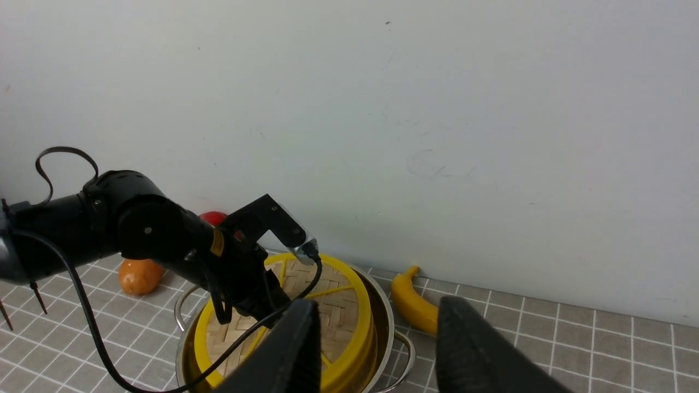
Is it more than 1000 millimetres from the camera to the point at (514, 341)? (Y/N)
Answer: N
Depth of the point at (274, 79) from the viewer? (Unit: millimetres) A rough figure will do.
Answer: around 638 millimetres
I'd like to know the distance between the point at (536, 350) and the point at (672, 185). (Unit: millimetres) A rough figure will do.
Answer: around 264 millimetres
